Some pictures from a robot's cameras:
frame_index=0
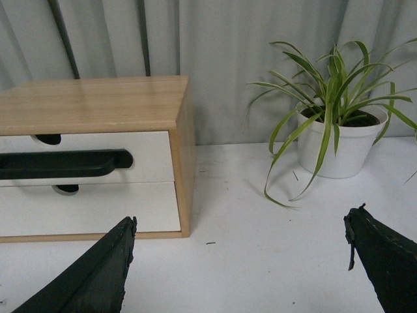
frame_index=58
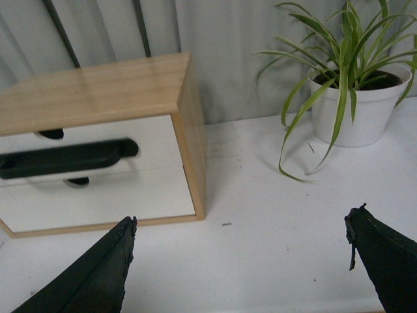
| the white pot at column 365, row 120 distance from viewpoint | 49 centimeters. |
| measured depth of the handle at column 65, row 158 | 33 centimeters. |
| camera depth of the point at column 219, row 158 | 58 centimeters. |
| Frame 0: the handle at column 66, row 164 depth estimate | 33 centimeters. |
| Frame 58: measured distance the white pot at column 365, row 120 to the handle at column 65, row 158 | 51 centimeters. |
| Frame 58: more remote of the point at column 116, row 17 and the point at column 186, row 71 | The point at column 116, row 17. |
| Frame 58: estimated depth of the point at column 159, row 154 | 35 centimeters. |
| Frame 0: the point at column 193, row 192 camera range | 55 centimeters. |
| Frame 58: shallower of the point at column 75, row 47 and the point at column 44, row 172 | The point at column 44, row 172. |
